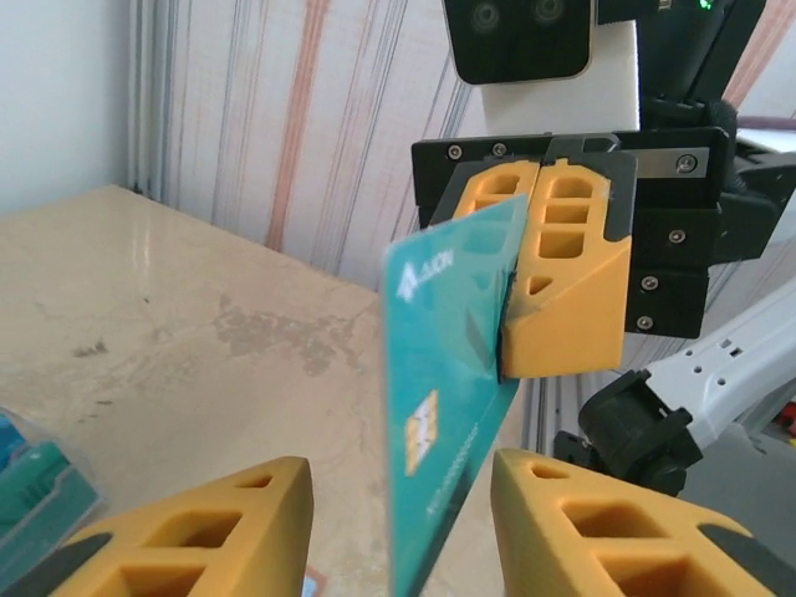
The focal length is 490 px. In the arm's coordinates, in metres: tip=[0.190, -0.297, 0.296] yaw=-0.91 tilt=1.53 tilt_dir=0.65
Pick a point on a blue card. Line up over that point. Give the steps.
Blue card: pixel (449, 274)
Where the gripper would land: (397, 472)
Error right in the image ~ -0.002 m
Error up in the image ~ 0.008 m
Image right, in the arm's axes = (cos(yaw), sin(yaw)) = (cos(-0.91), sin(-0.91)) = (0.614, -0.790)
Image up, in the arm's axes = (-sin(yaw), cos(yaw)) = (0.790, 0.614)
Move = error right * image right + error up * image up = -0.002 * (0.614, -0.790) + 0.008 * (0.790, 0.614) = (0.005, 0.006) m
New position = tip + move = (0.190, -0.297) + (0.005, 0.006) = (0.195, -0.291) m
Distance to move = sqrt(0.005**2 + 0.006**2) = 0.008 m
Lined up to begin with (within 0.02 m)? 0.008 < 0.02, so yes
